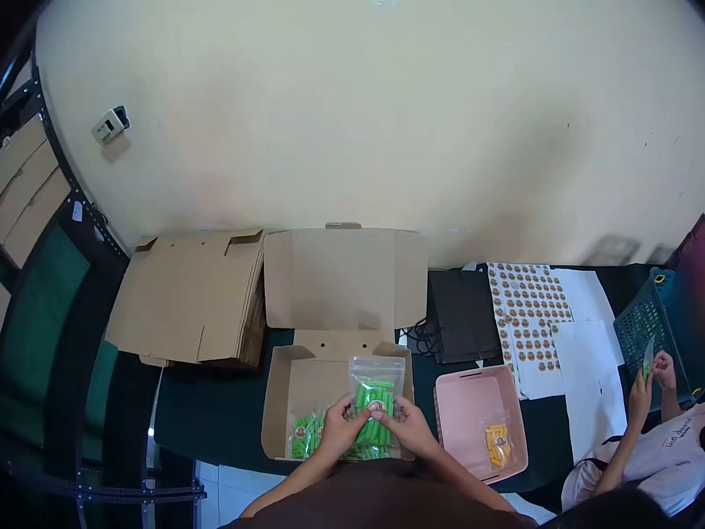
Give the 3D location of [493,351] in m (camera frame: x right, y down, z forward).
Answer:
(0.414, 0.257, 0.692)

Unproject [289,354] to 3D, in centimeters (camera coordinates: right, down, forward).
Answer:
(-17.7, 24.6, 70.2)

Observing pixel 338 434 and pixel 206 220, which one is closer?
pixel 338 434

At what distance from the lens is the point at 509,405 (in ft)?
1.901

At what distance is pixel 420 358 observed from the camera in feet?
2.355

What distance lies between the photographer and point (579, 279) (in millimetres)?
862

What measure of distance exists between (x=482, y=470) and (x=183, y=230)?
1.119 m

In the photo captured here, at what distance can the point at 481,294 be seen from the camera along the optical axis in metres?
0.827

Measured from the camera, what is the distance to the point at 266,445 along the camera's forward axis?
52.5cm

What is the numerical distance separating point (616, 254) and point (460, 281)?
894 millimetres

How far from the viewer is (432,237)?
795 mm

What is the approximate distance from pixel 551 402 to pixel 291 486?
0.746 m

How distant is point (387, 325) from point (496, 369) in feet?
1.173

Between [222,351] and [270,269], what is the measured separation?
31.3cm

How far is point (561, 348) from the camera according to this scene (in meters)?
0.674

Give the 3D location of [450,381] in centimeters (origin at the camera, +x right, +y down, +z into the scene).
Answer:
(25.7, 31.1, 63.4)

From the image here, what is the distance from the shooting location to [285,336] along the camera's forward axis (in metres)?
0.790

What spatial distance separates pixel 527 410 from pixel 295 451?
64.7 cm

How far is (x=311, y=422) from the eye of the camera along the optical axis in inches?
23.60

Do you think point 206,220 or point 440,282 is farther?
point 440,282
